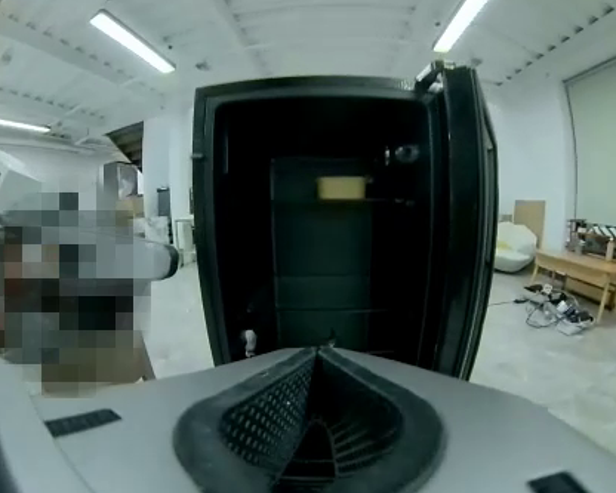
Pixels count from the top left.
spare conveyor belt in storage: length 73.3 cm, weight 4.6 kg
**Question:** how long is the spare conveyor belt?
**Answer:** The spare conveyor belt is 73.3 cm long.

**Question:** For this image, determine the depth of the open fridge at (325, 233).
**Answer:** roughly 0.62 m

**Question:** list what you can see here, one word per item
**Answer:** cabinet, box, gripper, lights, table, cables, floor, ceiling

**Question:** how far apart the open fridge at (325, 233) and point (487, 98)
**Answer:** roughly 5.02 m

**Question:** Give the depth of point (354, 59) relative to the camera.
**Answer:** roughly 2.67 m

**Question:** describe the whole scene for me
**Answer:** The gripper is facing a dark, open fridge-like cabinet with a yellowish box on a shelf inside. It's in a bright white room with strip lights on the ceiling and a pale floor. On the right there's a wooden table with a pile of cables and other bits on the floor near it, and part of the left side is pixelated.

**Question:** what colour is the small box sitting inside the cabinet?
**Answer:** yellowish tan

